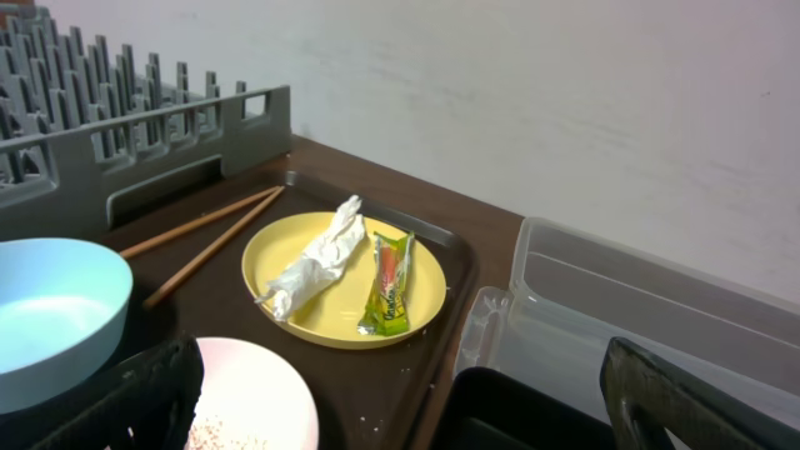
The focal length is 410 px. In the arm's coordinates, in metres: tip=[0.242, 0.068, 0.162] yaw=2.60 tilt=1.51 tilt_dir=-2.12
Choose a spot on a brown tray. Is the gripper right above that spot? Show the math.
Brown tray: pixel (368, 383)
Spot straight below the gripper: below the picture
Offset right in the picture ≈ 0.007 m
Offset up in the picture ≈ 0.136 m
Picture right, in the arm's axes = (cos(yaw), sin(yaw)) = (cos(2.60), sin(2.60)) = (-0.857, 0.516)
Picture up, in the arm's axes = (-sin(yaw), cos(yaw)) = (-0.516, -0.857)
Move = offset right · picture right + offset up · picture up = 0.007 · (-0.857, 0.516) + 0.136 · (-0.516, -0.857) = (-0.076, -0.113) m
Target = tip + move = (0.242, 0.068) + (-0.076, -0.113) = (0.166, -0.045) m
Distance to move = √((-0.076)² + (-0.113)²) = 0.136 m
Lined up (within 0.02 m)? 0.136 ≥ 0.02, so no
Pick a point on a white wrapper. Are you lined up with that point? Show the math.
White wrapper: pixel (315, 269)
Spot straight below the gripper: below the picture
Offset right in the picture ≈ -0.049 m
Offset up in the picture ≈ 0.225 m
Picture right, in the arm's axes = (cos(yaw), sin(yaw)) = (cos(2.60), sin(2.60)) = (-0.857, 0.516)
Picture up, in the arm's axes = (-sin(yaw), cos(yaw)) = (-0.516, -0.857)
Move = offset right · picture right + offset up · picture up = -0.049 · (-0.857, 0.516) + 0.225 · (-0.516, -0.857) = (-0.074, -0.218) m
Target = tip + move = (0.242, 0.068) + (-0.074, -0.218) = (0.168, -0.150) m
Distance to move = √((-0.074)² + (-0.218)²) = 0.230 m
Lined up (within 0.02 m)? 0.230 ≥ 0.02, so no
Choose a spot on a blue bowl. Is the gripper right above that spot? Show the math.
Blue bowl: pixel (65, 276)
Spot straight below the gripper: below the picture
Offset right in the picture ≈ -0.213 m
Offset up in the picture ≈ 0.160 m
Picture right, in the arm's axes = (cos(yaw), sin(yaw)) = (cos(2.60), sin(2.60)) = (-0.857, 0.516)
Picture up, in the arm's axes = (-sin(yaw), cos(yaw)) = (-0.516, -0.857)
Move = offset right · picture right + offset up · picture up = -0.213 · (-0.857, 0.516) + 0.160 · (-0.516, -0.857) = (0.100, -0.247) m
Target = tip + move = (0.242, 0.068) + (0.100, -0.247) = (0.342, -0.179) m
Distance to move = √(0.100² + (-0.247)²) = 0.266 m
Lined up (within 0.02 m)? 0.266 ≥ 0.02, so no
